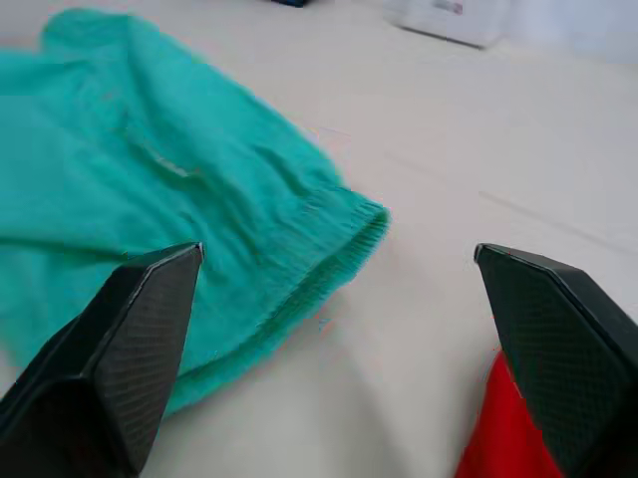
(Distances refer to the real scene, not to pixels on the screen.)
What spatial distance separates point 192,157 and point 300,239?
9.1cm

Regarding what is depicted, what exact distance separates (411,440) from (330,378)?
0.04 metres

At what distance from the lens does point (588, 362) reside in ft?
0.20

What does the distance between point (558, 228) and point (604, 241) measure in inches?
0.99

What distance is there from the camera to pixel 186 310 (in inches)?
3.56

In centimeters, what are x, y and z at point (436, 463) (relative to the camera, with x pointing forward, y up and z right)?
(13.3, -7.8, 4.0)

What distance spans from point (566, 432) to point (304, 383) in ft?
0.32

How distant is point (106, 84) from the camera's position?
281mm

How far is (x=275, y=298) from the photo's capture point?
142 mm

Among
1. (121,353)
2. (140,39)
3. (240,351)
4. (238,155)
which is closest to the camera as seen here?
(121,353)

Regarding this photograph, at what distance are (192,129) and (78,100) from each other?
0.11 metres

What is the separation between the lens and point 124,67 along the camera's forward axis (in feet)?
0.96

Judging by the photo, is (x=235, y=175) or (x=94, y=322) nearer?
(x=94, y=322)

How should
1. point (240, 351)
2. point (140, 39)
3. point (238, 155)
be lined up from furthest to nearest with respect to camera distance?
point (140, 39) > point (238, 155) > point (240, 351)

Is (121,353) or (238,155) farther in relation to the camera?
(238,155)

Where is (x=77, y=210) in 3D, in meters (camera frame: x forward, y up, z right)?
(0.183, 0.012, -0.114)

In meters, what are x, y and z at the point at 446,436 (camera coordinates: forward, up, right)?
(0.140, -0.072, 0.046)

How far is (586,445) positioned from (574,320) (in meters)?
0.02

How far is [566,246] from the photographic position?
220 mm

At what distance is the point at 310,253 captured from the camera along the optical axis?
0.15 metres

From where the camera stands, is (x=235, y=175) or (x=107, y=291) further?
(x=235, y=175)

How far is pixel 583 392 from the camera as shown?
6.2 centimetres

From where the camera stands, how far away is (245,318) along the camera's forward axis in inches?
5.57
